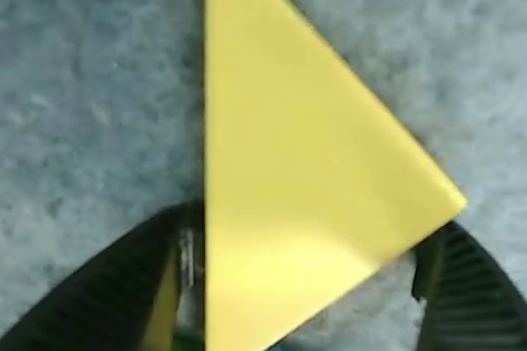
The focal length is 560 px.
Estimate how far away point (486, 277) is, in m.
0.096
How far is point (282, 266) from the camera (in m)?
0.110
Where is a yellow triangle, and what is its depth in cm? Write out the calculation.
Position in the image: (321, 190)
Endpoints: (206, 154), (427, 154)
Size in the image = 427 − 206 = 221 px
Actual size ≈ 4.0 cm
Distance from the camera = focal length × actual size / size in the image = 560 × 4.0 / 221 = 10.1 cm
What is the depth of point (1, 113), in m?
0.109
